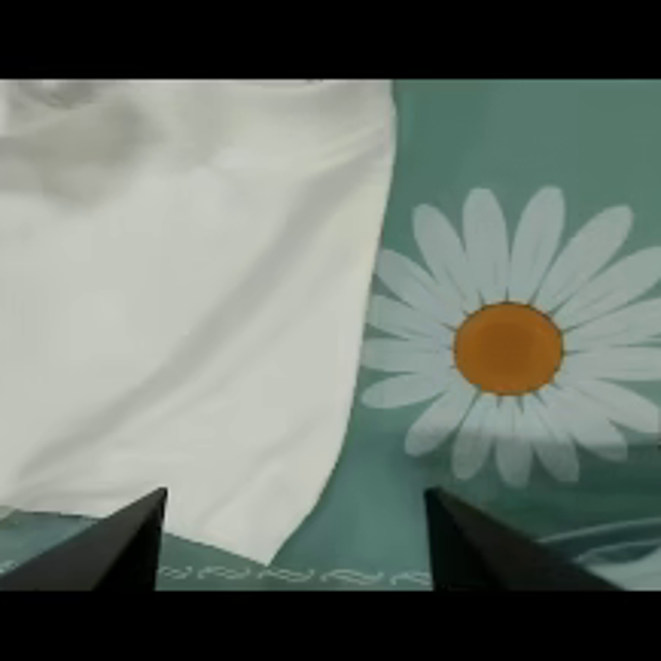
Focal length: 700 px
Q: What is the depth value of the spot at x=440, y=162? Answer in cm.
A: 23.5
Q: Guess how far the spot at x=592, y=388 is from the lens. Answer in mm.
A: 253
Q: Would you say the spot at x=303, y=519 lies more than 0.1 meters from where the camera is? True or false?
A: True.
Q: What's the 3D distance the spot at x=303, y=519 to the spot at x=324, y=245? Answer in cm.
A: 13.1
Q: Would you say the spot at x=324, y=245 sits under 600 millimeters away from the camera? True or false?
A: True.
